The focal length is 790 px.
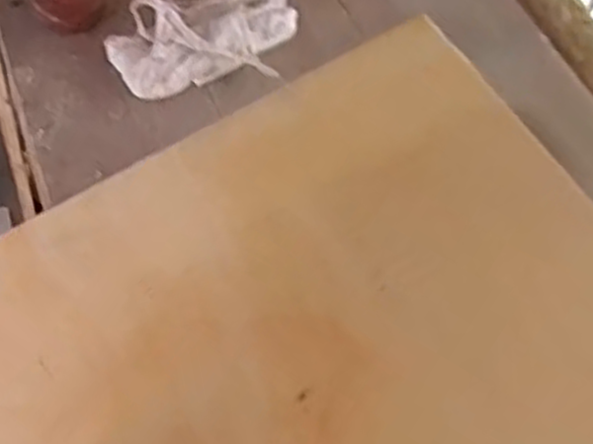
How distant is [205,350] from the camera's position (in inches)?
24.40

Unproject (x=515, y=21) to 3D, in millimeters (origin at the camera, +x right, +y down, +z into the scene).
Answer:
(256, -235, 978)

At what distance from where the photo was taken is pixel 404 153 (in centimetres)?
66.9

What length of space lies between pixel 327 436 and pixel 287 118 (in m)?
0.276

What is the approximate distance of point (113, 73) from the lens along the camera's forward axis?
85.8 centimetres

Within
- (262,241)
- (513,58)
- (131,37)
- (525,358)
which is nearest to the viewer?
(525,358)

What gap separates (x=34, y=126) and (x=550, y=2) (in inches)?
36.11

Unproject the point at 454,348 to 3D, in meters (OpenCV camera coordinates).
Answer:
(0.118, 0.097, 0.602)

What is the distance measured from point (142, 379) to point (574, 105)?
1.904 feet

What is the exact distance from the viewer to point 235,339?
2.037 feet

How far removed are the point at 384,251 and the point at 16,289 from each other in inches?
12.62

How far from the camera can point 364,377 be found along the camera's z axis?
23.63 inches

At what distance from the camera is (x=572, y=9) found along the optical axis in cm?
134.8

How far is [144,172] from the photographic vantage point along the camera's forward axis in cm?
70.8

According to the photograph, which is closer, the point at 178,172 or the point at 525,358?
the point at 525,358

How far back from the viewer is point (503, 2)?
100.0cm

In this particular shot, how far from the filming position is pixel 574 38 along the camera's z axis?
129.3 centimetres

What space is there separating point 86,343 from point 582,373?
382 mm

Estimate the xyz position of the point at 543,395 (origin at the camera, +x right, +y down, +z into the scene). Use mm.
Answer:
(177, 126, 579)

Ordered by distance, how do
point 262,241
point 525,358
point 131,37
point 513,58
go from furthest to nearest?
point 513,58 > point 131,37 > point 262,241 > point 525,358

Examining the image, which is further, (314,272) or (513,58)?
(513,58)

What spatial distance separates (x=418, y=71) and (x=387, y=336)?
24.3 centimetres

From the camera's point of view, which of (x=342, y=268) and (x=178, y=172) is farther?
(x=178, y=172)
